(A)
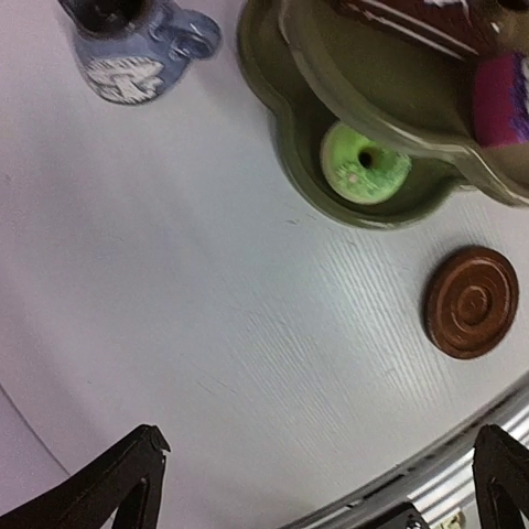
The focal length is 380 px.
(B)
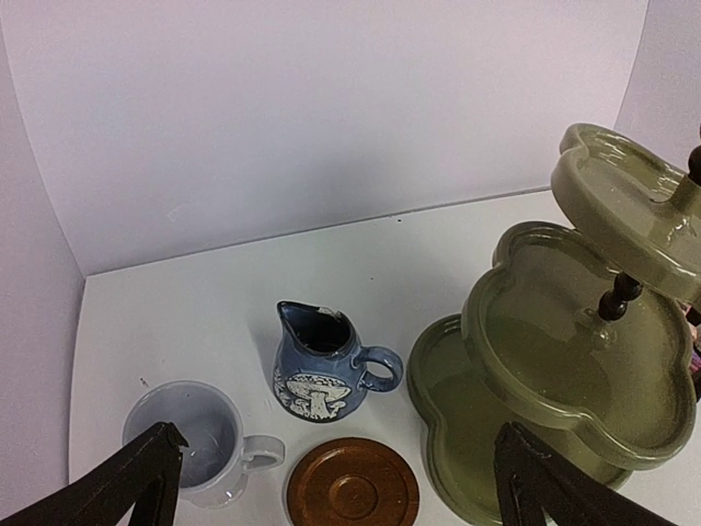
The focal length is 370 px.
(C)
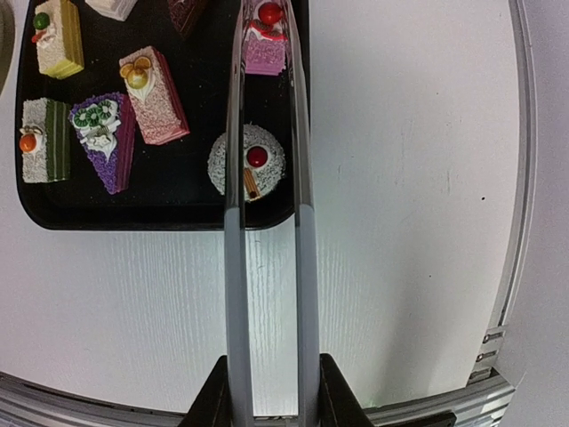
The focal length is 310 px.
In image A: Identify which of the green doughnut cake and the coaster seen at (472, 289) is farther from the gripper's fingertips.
coaster
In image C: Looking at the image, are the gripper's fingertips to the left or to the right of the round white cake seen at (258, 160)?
right
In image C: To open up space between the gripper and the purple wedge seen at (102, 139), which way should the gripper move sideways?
right
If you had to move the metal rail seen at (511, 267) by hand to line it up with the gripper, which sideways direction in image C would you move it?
left
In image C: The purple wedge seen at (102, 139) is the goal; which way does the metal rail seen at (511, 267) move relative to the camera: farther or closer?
closer
